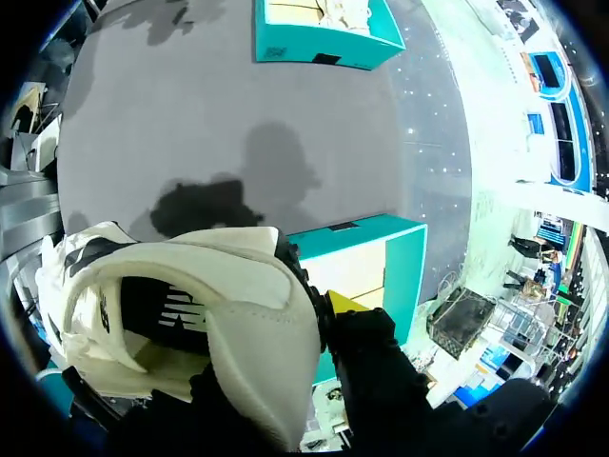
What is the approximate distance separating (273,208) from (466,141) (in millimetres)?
774

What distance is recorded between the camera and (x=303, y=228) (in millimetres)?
438

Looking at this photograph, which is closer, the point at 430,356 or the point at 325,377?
the point at 325,377

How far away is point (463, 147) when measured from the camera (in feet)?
1.875

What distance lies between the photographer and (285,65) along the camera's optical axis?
13.90 inches

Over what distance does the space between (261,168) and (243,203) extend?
0.078m

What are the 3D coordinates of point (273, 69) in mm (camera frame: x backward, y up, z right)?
(-349, 326, -77)

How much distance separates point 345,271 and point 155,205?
46.9 cm

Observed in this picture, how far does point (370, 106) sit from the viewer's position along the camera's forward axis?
0.432 metres

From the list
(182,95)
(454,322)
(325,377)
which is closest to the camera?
(182,95)

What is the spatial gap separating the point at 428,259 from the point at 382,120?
48.1cm

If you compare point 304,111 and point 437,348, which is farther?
point 437,348

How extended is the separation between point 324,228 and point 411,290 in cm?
27.0

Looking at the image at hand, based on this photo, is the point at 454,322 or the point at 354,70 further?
the point at 454,322

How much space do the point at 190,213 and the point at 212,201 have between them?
2.13 inches

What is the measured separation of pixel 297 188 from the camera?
41.8 centimetres

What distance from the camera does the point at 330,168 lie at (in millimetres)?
431

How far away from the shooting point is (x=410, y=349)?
2.031 metres

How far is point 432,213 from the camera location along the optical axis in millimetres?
563

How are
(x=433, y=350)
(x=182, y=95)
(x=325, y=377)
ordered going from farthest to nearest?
(x=433, y=350)
(x=325, y=377)
(x=182, y=95)

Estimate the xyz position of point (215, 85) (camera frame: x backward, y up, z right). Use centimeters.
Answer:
(-32.0, 27.9, -19.4)

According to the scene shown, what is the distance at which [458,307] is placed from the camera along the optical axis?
1825 mm

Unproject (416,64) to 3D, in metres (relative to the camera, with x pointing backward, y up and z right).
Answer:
(-0.448, 0.512, 0.355)
